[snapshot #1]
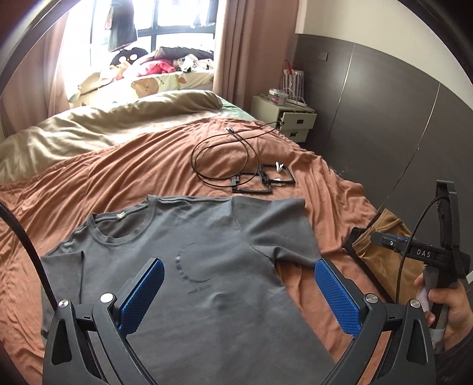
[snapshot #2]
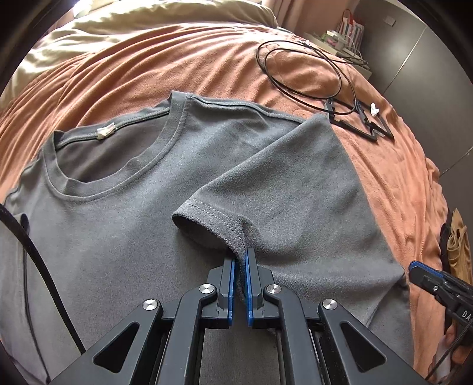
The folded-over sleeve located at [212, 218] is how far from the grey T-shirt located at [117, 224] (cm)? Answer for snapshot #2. approximately 7.6 cm
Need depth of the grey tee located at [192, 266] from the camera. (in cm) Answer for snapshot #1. approximately 32.5 cm
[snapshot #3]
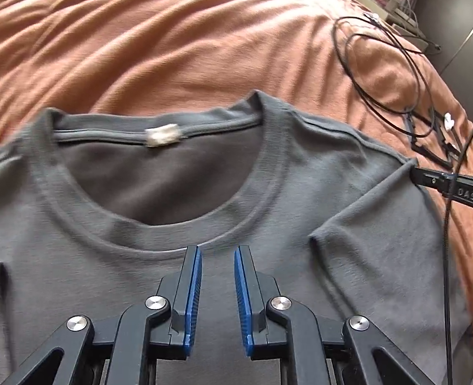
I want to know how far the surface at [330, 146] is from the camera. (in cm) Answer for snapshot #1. approximately 136.4 cm
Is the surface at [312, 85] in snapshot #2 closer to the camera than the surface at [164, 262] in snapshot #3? no
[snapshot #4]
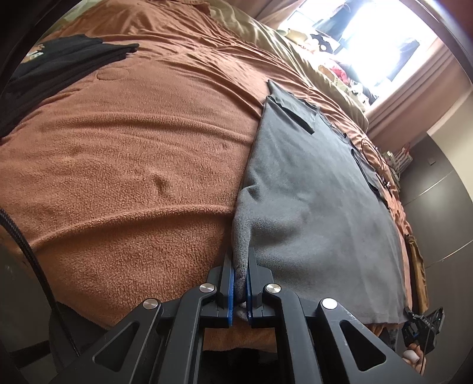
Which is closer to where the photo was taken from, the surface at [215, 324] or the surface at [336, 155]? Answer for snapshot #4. the surface at [215, 324]
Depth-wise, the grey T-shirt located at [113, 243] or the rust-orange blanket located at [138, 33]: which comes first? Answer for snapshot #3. the grey T-shirt
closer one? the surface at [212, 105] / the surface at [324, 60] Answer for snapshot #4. the surface at [212, 105]
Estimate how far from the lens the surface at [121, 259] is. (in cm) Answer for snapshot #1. approximately 31.0 cm
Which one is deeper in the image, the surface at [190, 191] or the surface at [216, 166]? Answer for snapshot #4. the surface at [216, 166]
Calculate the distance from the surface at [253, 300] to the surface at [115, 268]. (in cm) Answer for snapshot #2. approximately 10.1 cm
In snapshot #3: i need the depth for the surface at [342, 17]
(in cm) approximately 31.0 cm
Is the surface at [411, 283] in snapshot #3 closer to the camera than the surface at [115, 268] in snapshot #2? no
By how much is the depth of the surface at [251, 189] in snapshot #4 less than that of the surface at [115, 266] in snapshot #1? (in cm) 12.6 cm
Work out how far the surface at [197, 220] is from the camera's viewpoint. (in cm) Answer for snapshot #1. approximately 40.9 cm
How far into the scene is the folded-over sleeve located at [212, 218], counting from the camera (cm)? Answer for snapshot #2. approximately 12.1 cm
